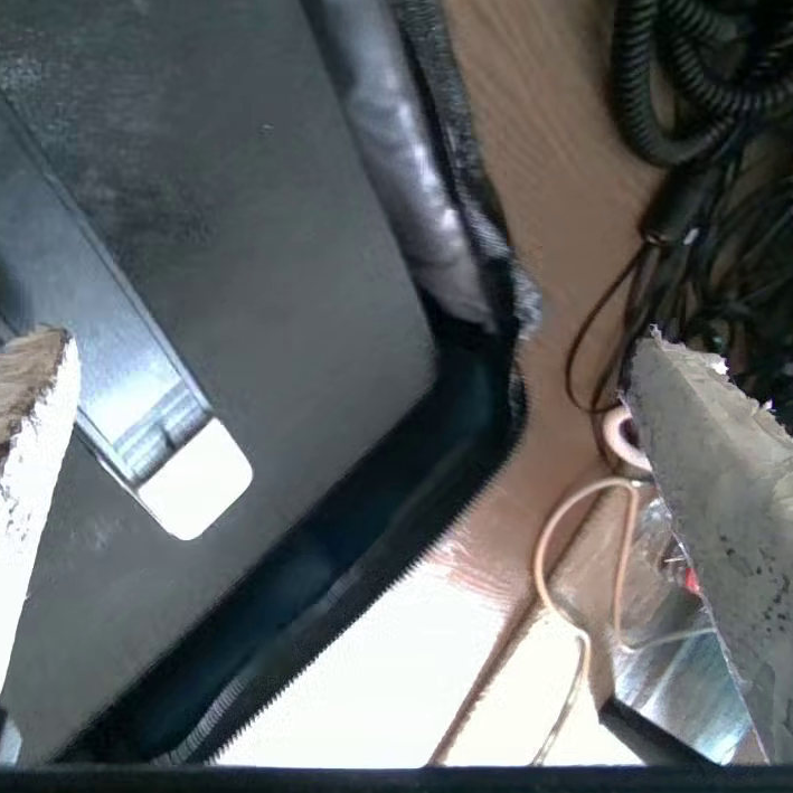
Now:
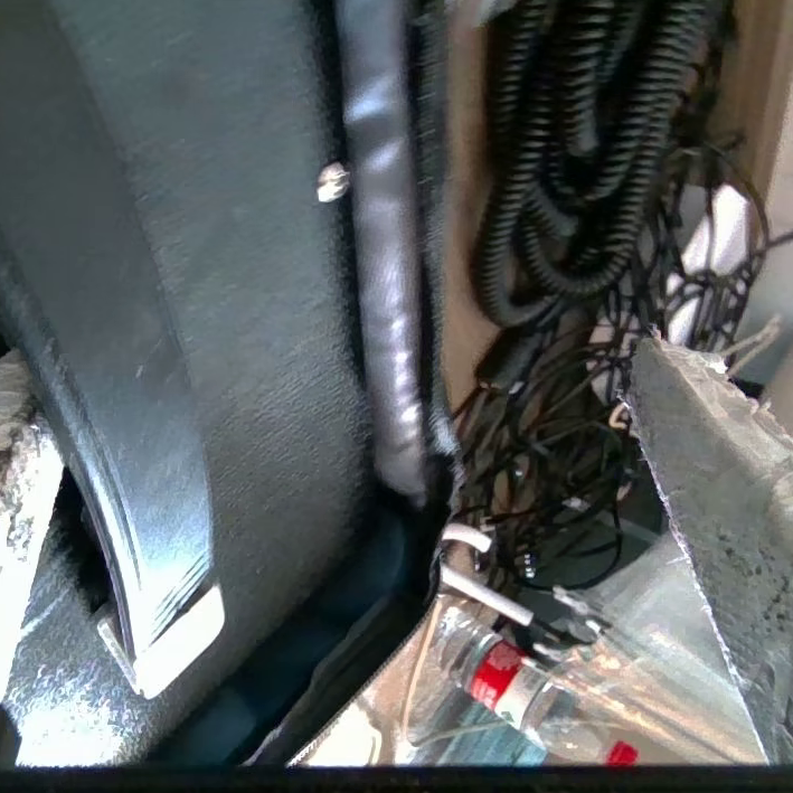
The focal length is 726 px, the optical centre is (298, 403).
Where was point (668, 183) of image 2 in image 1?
out of view
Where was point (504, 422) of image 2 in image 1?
[686, 279]
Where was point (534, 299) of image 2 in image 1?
[703, 128]
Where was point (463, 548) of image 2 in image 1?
hidden
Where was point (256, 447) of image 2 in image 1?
[268, 244]
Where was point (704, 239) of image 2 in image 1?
out of view
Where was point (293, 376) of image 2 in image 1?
[293, 162]
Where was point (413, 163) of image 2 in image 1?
out of view
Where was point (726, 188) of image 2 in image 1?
out of view
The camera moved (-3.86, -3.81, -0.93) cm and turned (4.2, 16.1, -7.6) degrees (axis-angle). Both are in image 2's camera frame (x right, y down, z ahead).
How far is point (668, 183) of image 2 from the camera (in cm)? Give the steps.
Same point in image 1: out of view, so can't triangulate
Depth by eye ≈ 61.0 cm
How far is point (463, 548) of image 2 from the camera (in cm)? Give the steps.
Same point in image 1: hidden, so can't triangulate
Depth by eye ≈ 67.5 cm
